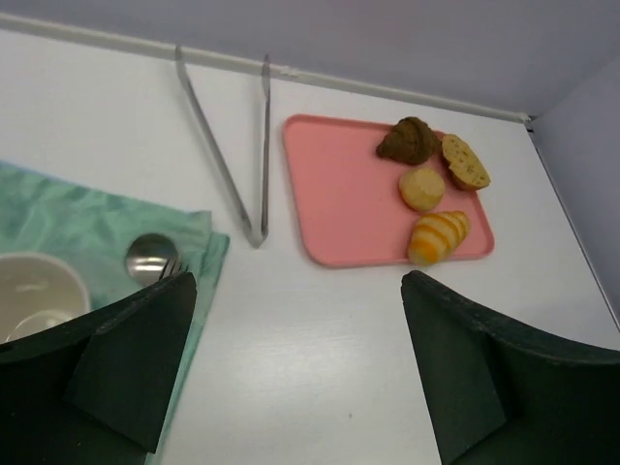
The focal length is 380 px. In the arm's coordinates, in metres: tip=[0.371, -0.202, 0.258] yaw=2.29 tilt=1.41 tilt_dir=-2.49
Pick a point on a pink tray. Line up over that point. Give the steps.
Pink tray: at (356, 220)
Where the gripper would land: (207, 375)
Error right in the image ≈ 0.161 m
Error up in the image ≈ 0.197 m
Image right, in the arm's axes = (cos(yaw), sin(yaw)) = (cos(2.29), sin(2.29)) = (-0.659, 0.752)
Image up, in the arm's axes = (-sin(yaw), cos(yaw)) = (-0.752, -0.659)
Move = error right · image right + error up · image up = 0.161 · (-0.659, 0.752) + 0.197 · (-0.752, -0.659) = (-0.254, -0.009) m
Target = tip + move = (0.371, -0.202) + (-0.254, -0.009) = (0.117, -0.211) m
Distance to move = √((-0.254)² + (-0.009)²) = 0.254 m
Already lined up (within 0.02 m)? 0.254 ≥ 0.02, so no
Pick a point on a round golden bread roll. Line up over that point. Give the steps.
Round golden bread roll: at (420, 184)
Where the gripper would land: (207, 375)
Error right in the image ≈ 0.241 m
Error up in the image ≈ 0.248 m
Image right, in the arm's axes = (cos(yaw), sin(yaw)) = (cos(2.29), sin(2.29)) = (-0.659, 0.752)
Image up, in the arm's axes = (-sin(yaw), cos(yaw)) = (-0.752, -0.659)
Move = error right · image right + error up · image up = 0.241 · (-0.659, 0.752) + 0.248 · (-0.752, -0.659) = (-0.345, 0.018) m
Target = tip + move = (0.371, -0.202) + (-0.345, 0.018) = (0.026, -0.184) m
Distance to move = √((-0.345)² + 0.018²) = 0.345 m
Already lined up (within 0.02 m)? 0.345 ≥ 0.02, so no
